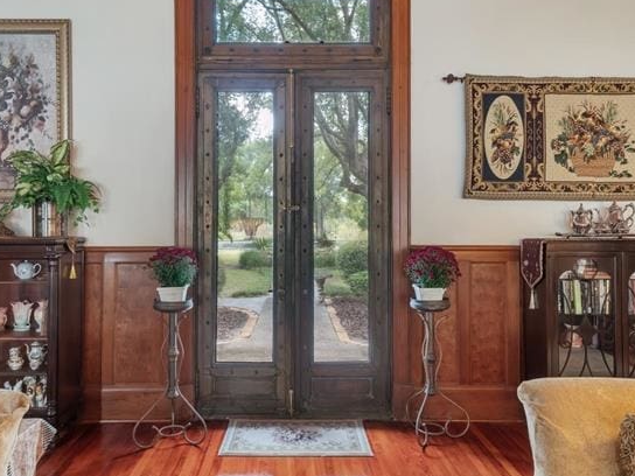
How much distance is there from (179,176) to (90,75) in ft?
3.11

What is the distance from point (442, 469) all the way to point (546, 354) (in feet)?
3.30

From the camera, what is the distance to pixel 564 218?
3.37 meters

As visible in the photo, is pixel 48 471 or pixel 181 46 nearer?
pixel 48 471

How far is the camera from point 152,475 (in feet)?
8.38

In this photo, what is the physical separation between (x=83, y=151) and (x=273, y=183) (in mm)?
1347

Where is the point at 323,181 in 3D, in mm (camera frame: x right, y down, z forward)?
(45, -406, 3373)

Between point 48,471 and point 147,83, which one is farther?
point 147,83

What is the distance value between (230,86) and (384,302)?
189cm

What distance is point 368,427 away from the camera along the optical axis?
3.19 meters

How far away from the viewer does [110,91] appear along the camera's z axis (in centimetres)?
324

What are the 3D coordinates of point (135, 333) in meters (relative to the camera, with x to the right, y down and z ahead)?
(-1.27, 0.67, 3.27)

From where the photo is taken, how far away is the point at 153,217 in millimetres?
3269

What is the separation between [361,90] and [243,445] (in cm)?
250

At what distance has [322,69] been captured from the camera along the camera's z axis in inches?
131

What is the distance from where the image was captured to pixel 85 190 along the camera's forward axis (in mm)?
3092

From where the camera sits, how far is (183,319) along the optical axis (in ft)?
10.7

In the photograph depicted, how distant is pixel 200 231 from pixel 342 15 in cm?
185

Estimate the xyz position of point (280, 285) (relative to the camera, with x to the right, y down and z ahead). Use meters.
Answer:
(-0.26, 0.34, 3.35)

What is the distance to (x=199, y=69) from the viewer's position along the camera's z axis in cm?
330
